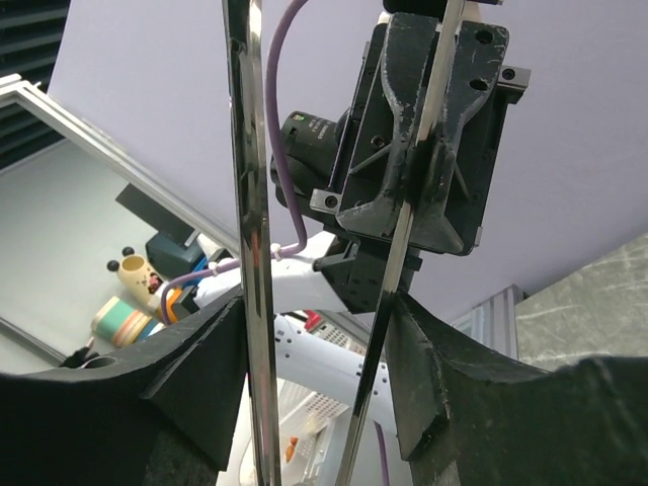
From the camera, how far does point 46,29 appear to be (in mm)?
2332

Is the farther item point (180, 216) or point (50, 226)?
point (50, 226)

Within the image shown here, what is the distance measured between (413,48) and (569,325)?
50.6cm

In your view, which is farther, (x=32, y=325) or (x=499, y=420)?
(x=32, y=325)

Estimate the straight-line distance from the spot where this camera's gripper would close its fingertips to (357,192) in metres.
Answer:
0.051

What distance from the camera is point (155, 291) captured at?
2536 millimetres

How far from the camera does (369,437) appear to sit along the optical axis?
30.36 inches

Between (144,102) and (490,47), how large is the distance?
66.4 centimetres

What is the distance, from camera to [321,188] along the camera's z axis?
0.269 m

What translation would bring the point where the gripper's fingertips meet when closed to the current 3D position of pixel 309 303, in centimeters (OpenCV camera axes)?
(-1.4, 3.7, 20.5)

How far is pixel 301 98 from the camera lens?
0.600 meters

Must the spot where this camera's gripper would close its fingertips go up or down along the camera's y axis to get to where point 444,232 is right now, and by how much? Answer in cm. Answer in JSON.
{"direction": "up", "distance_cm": 2.1}

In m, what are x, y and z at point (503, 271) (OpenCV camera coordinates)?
(0.295, 0.053, 0.680)

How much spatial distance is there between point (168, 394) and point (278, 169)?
206mm

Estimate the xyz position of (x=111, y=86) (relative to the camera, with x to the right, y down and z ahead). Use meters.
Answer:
(-0.379, -0.266, 0.681)

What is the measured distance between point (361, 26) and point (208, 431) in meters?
0.533

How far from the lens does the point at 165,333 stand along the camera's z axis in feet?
0.313

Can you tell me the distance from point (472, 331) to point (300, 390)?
0.518m

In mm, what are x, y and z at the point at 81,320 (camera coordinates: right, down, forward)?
(-1506, 479, 2378)

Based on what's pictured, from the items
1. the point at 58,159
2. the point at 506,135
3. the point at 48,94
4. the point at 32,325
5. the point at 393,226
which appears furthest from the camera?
the point at 58,159

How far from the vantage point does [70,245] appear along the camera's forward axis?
2.564 metres

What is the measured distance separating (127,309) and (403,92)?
2.634 meters

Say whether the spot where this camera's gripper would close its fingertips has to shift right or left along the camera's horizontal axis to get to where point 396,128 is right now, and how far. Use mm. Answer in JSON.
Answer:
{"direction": "right", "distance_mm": 24}

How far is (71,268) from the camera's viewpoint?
8.190 feet

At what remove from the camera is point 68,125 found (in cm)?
72.4

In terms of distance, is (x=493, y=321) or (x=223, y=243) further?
(x=223, y=243)

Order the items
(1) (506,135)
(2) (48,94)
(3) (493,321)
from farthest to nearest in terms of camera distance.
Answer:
1. (2) (48,94)
2. (3) (493,321)
3. (1) (506,135)
